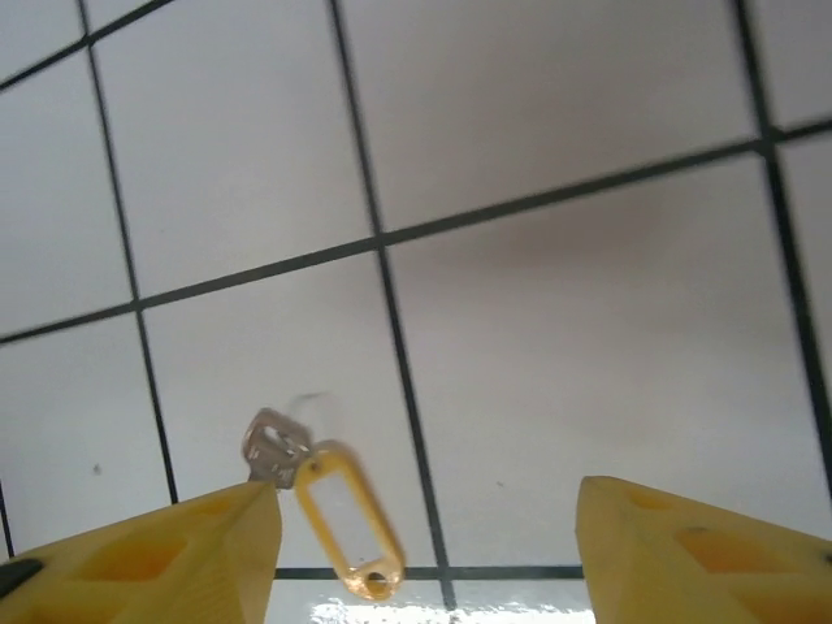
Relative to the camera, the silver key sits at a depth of seventeen centimetres.
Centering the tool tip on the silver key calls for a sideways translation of five centimetres to the left.
